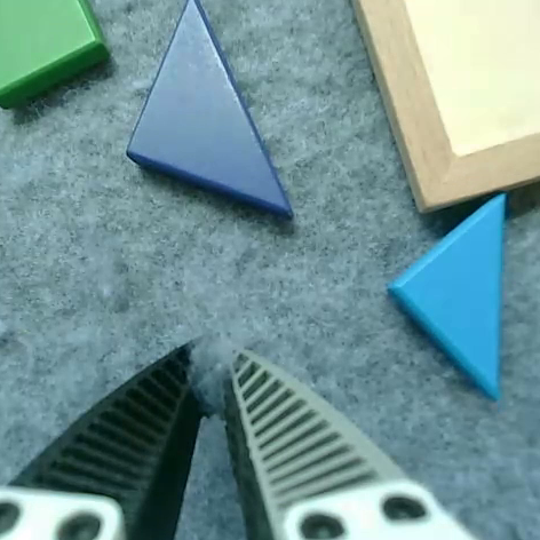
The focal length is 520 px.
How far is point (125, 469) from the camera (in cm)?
8.8
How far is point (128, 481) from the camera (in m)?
0.085
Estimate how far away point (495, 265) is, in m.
0.117
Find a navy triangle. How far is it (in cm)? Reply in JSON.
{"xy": [205, 125], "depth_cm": 13.1}
